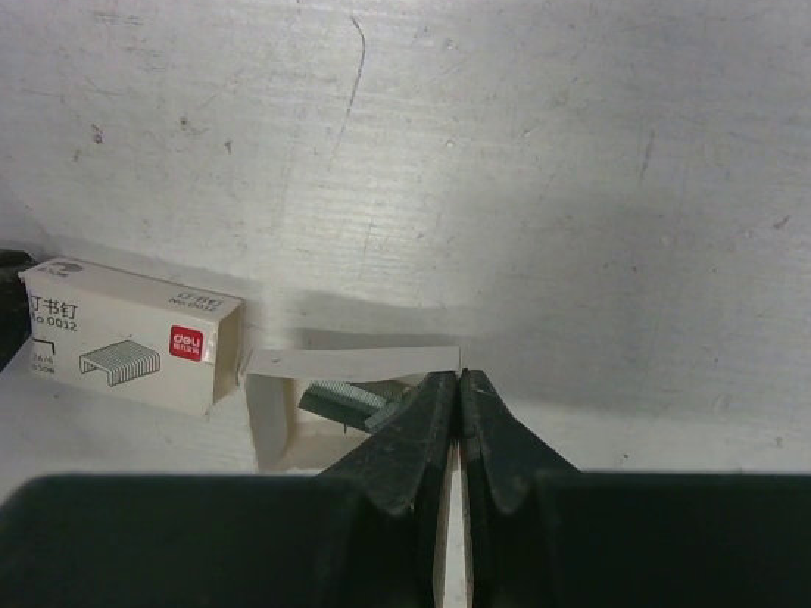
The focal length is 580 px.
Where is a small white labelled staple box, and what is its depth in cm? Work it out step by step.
Position in the image: (136, 337)
Opposite edges: (112, 393), (141, 276)
Apparent span = sqrt((141 - 112)**2 + (393 - 276)**2) = 121 px
True span ~ 3.2 cm
Depth = focal length * true span / apparent span = 580 * 3.2 / 121 = 15.3 cm
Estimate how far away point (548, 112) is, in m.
0.129
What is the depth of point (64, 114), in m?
0.140
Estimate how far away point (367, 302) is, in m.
0.155
